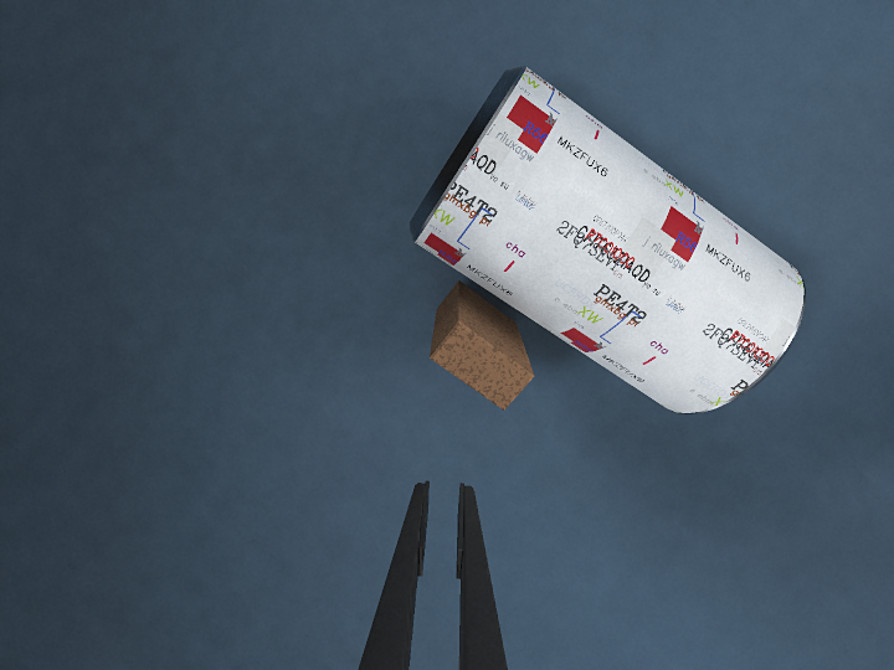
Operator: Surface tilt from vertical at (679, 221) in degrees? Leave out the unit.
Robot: 52
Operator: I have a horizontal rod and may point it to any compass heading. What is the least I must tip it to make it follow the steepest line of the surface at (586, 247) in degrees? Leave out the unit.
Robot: 2
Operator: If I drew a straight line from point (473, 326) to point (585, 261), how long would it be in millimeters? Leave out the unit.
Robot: 42
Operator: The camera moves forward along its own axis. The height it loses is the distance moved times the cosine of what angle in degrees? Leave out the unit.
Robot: 18
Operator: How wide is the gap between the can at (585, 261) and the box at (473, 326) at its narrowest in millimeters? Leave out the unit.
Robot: 9
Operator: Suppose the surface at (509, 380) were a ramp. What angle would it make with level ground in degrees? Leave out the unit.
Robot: 0
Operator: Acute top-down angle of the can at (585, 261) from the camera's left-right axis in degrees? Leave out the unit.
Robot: 33
